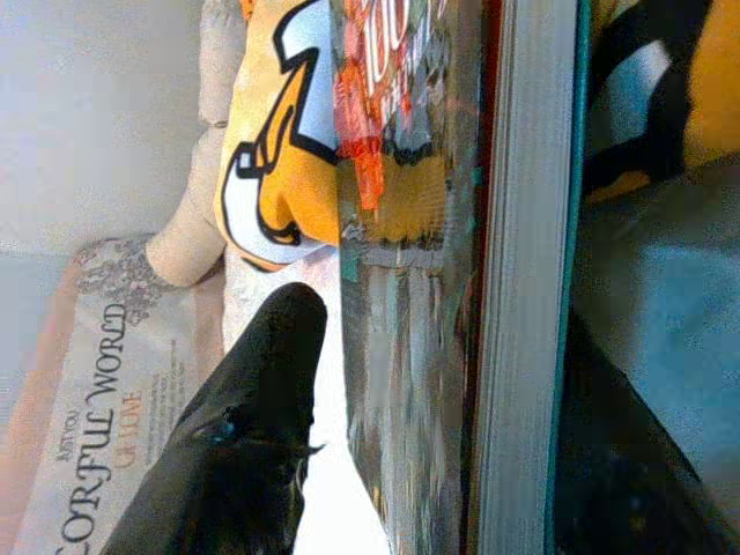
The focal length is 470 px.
Need the farther of pixel column 483, row 445 and pixel column 354, row 222 from the camera.
pixel column 354, row 222
Of pixel column 473, row 162 and pixel column 639, row 333, which lies nearer to the camera?
pixel column 473, row 162
Say how much deeper pixel column 309, row 338 sits than pixel column 631, row 464. Measure in inches. Number only.
1.0
depth from camera for pixel column 236, row 371
Measure in inches. Number only.
2.8
I'd like to know the distance between pixel column 631, row 464 and pixel column 236, row 371. Measure in inches. Number only.
2.2
For the log: distance between pixel column 354, row 222 and pixel column 473, row 162? Measure in inches. Number only.
3.7
